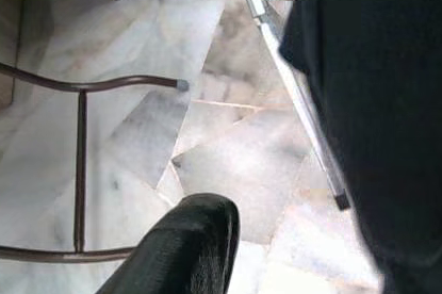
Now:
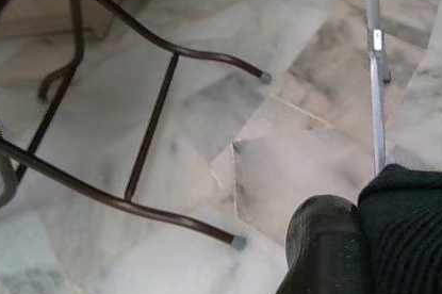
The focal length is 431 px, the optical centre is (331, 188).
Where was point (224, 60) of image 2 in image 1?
[134, 81]
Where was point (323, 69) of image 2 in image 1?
[235, 57]
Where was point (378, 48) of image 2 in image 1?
[262, 12]
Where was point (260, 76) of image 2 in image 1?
[176, 85]
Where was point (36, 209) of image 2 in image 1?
[0, 293]
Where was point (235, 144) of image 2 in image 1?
[174, 160]
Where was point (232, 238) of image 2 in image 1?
hidden
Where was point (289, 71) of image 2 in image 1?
[203, 71]
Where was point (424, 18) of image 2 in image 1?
out of view
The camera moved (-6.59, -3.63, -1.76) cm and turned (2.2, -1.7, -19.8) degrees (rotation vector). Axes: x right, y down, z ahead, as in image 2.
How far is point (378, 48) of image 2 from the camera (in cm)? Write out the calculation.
Match in image 1: (262, 12)
Lens distortion: small
With the camera's turn undone = (262, 12) rotated by (-2.2, 1.7, 19.8) degrees = (335, 21)
Parallax in x = 335 - 378 = -43 px
Pixels from centre = 335 - 331 = 4 px
Depth = (focal length * move right - pixels from centre * move ahead) / parallax = (431 * (-6.59) - 4 * (-1.76)) / (-43) = (-2840.29 - (-7.04)) / (-43) = -2833.25 / (-43) = 65.9 cm
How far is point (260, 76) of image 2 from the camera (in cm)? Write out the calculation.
Match in image 1: (176, 85)
Lens distortion: small
With the camera's turn undone = (176, 85) rotated by (-2.2, 1.7, 19.8) degrees = (232, 60)
Parallax in x = 232 - 260 = -28 px
Pixels from centre = 232 - 331 = -99 px
Depth = (focal length * move right - pixels from centre * move ahead) / parallax = (431 * (-6.59) - (-99) * (-1.76)) / (-28) = (-2840.29 - 174.24) / (-28) = -3014.53 / (-28) = 107.7 cm
